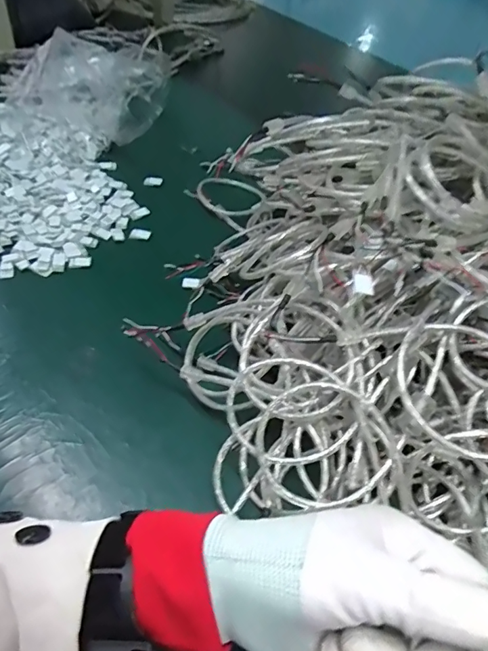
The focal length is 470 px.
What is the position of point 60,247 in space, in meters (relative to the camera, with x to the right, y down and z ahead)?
(-0.192, -0.082, 0.489)

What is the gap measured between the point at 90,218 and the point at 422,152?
1.149ft

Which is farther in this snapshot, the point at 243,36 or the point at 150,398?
the point at 243,36

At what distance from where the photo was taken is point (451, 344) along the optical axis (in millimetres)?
318

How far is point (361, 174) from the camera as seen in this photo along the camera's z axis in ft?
1.275

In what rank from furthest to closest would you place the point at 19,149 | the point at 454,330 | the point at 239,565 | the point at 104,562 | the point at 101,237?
the point at 19,149 > the point at 101,237 > the point at 454,330 > the point at 104,562 > the point at 239,565

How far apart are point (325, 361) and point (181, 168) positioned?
0.352m

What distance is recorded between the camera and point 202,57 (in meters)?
0.861

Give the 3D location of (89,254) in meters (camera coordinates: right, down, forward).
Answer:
(-0.164, -0.075, 0.497)

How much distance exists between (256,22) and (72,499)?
1.181 meters

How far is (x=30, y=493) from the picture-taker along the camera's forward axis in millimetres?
320

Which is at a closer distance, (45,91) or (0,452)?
(0,452)

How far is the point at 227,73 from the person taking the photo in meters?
1.183

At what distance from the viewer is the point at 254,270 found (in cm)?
46.3

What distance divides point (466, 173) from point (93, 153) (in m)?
0.448

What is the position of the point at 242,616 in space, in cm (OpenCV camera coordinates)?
(-0.1, 13.0, 20.9)

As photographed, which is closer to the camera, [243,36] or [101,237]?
[101,237]

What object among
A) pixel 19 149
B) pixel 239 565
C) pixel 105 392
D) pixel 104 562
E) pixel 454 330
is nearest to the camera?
pixel 239 565

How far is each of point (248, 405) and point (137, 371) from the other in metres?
0.091

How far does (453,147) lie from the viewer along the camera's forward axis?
14.52 inches

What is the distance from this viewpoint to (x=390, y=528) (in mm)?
219

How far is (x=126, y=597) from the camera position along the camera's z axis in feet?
0.721

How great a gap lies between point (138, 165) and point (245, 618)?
1.769 feet
